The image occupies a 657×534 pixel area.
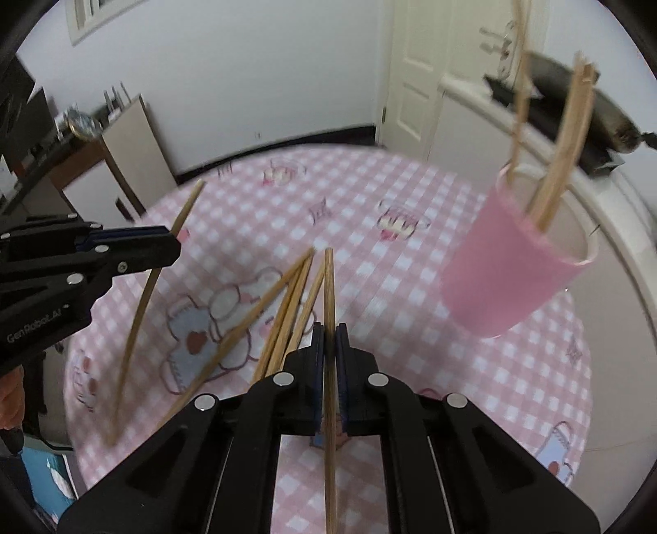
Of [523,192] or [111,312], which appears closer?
[523,192]

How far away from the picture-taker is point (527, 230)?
0.09m

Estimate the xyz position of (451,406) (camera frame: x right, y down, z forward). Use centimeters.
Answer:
(3.8, 4.2, 6.2)

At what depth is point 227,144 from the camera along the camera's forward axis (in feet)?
4.40

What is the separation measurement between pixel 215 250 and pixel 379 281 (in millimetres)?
153

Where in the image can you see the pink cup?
[513, 267]

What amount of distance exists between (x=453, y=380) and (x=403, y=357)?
0.04 m

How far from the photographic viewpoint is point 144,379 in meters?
0.16

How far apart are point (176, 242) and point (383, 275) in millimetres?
155

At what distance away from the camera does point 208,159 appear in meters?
1.37

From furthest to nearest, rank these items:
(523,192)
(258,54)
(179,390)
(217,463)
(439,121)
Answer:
1. (258,54)
2. (439,121)
3. (179,390)
4. (523,192)
5. (217,463)

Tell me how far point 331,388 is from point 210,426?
72mm

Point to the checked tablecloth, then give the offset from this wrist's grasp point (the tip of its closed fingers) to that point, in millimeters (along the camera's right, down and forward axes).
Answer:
[410,263], offset (71, -40, 83)

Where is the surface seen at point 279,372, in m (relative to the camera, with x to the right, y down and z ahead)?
(-0.017, 0.036, 0.082)

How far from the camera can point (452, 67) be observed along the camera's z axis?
74.1 cm

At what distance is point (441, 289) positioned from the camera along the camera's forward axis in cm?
19.6

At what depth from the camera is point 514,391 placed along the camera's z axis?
0.14m

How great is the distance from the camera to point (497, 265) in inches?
4.82

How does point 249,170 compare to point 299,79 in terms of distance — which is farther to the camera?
point 299,79
